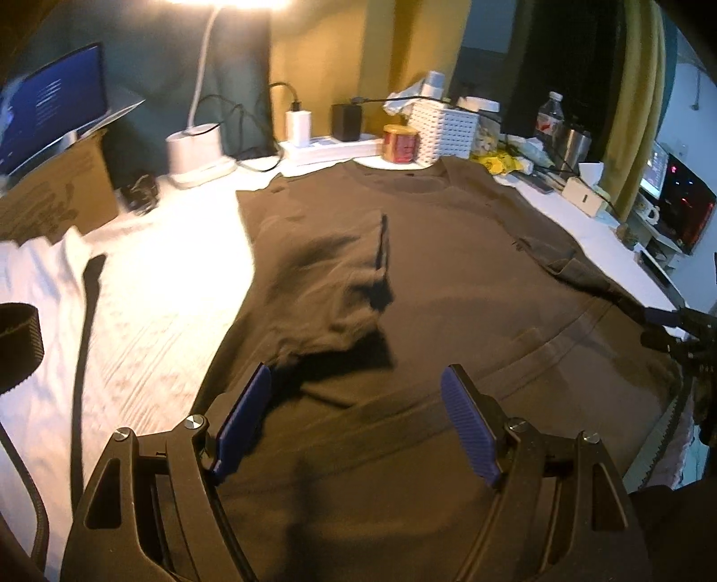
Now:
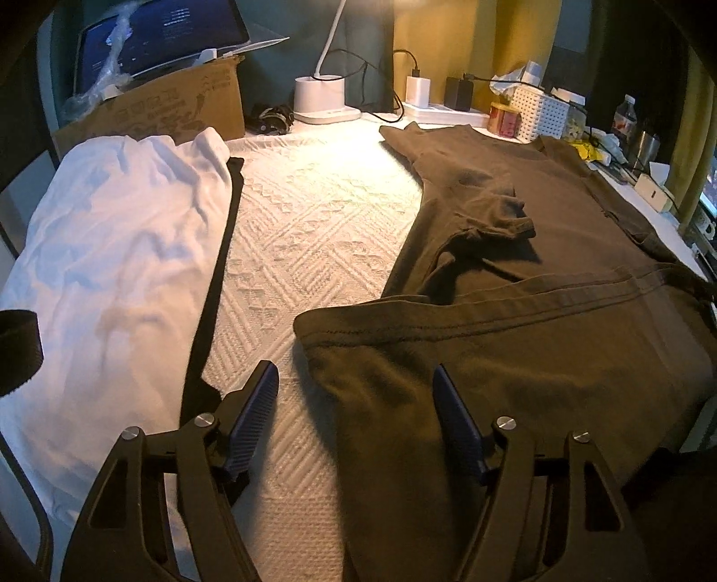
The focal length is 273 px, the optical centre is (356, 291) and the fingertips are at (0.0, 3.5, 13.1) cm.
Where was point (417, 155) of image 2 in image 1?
[257, 234]
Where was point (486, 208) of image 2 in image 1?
[326, 301]
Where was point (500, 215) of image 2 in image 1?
[336, 313]
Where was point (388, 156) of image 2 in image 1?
[242, 228]
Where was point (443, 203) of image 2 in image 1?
[259, 315]
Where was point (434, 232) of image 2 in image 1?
[237, 368]
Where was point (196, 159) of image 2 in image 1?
[60, 270]
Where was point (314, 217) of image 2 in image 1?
[143, 343]
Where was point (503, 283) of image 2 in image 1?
[325, 415]
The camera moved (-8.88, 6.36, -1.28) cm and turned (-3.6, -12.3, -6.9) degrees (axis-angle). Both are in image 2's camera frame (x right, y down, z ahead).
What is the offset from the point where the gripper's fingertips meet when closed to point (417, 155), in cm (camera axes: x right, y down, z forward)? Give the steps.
Match in image 1: (257, 234)
Lens distortion: too large to triangulate
Estimated depth ≈ 24.8 cm
Right of the camera ≈ 6.2 cm
Down from the camera ≈ -13.8 cm
Offset = (right, down, depth) − fingertips = (6.2, -13.8, 24.8) − (0.0, 3.5, 13.1) = (6.2, -17.3, 11.7) cm
Is that point where the fingertips would close? no
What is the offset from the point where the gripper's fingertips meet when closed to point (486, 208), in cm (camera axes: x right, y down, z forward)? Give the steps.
Match in image 1: (326, 301)
Lens distortion: too large to triangulate
Estimated depth ≈ 20.0 cm
Right of the camera ≈ 10.8 cm
Down from the camera ≈ -6.9 cm
Offset = (right, down, depth) − fingertips = (10.8, -6.9, 20.0) − (0.0, 3.5, 13.1) = (10.8, -10.4, 6.9) cm
Is that point where the fingertips would close? no
